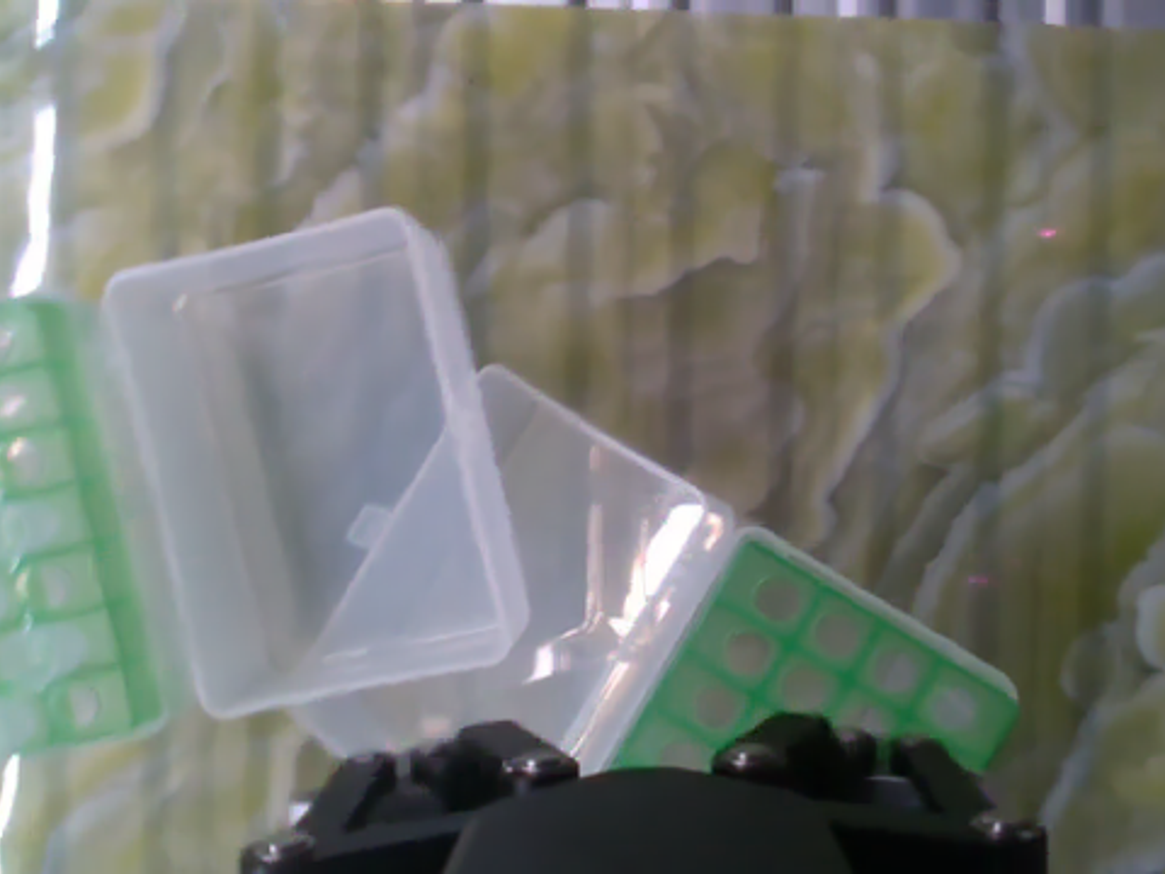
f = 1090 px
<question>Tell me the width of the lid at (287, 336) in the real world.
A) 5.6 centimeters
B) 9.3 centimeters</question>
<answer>B</answer>
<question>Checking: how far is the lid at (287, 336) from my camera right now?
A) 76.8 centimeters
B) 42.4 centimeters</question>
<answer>B</answer>
